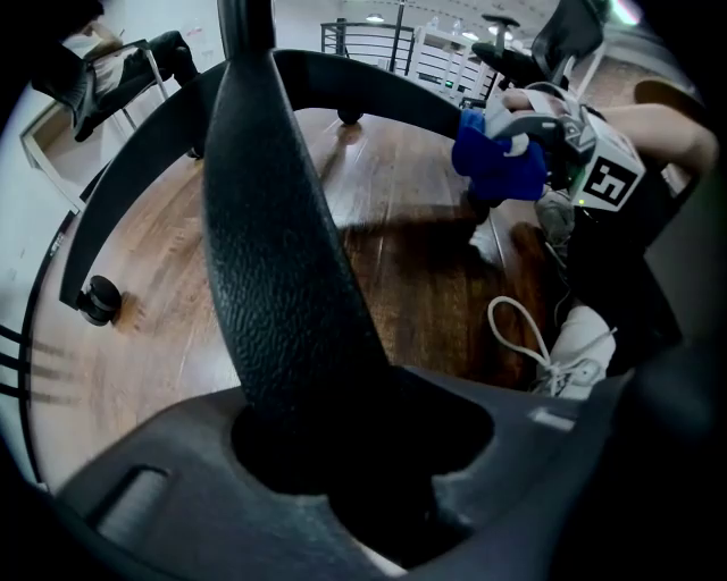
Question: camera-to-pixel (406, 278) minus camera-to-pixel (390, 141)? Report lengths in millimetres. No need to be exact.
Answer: Roughly -131 millimeters.

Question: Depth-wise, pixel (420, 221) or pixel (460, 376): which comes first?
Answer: pixel (460, 376)

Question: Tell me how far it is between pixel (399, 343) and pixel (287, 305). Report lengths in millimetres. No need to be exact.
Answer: Looks like 109 millimeters.

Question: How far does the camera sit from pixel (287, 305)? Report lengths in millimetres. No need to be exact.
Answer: I'd say 63 millimeters.

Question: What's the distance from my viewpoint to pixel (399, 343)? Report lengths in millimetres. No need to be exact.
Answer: It's 142 millimeters away.

